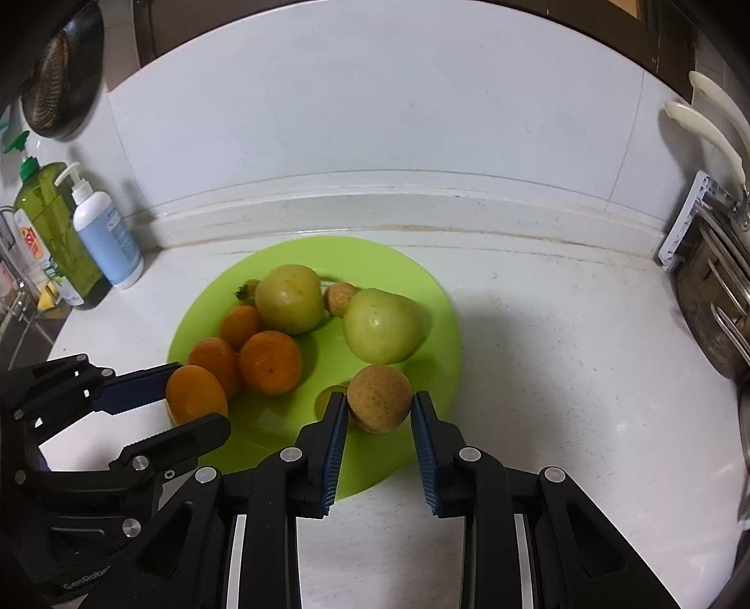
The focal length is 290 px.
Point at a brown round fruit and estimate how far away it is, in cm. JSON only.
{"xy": [378, 398], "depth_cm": 10.8}
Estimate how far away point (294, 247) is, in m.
0.253
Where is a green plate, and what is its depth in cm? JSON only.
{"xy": [441, 323], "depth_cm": 19.4}
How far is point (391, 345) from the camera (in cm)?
16.8
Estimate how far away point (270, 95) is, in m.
0.191
